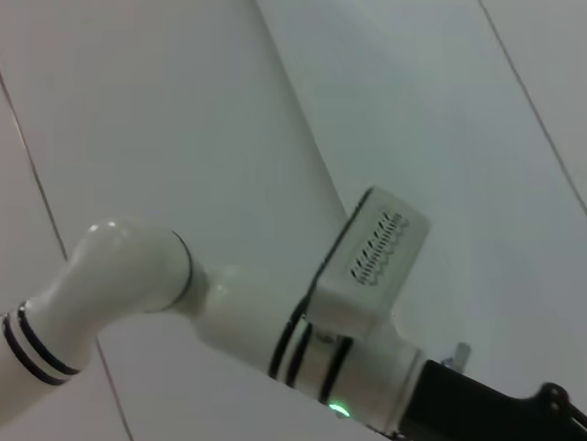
Query: If you stretched a string from the surface at 563,360 straight to the surface at 314,250, how long would it be (cm)?
Result: Around 38.7 centimetres
Query: If you stretched a string from the surface at 13,128 straight to the surface at 111,244, how long would it be (cm)?
Result: Around 51.5 centimetres
Query: If you stretched a string from the surface at 278,105 straight to the surface at 437,50, how long would it be (cm)?
Result: Around 30.2 centimetres
Query: Does the surface at 111,244 sit beyond the 60 centimetres mark from the camera? True or false?
Result: False
Query: Depth of the surface at 563,360 from the viewer (cm)?
Result: Around 77.5 centimetres
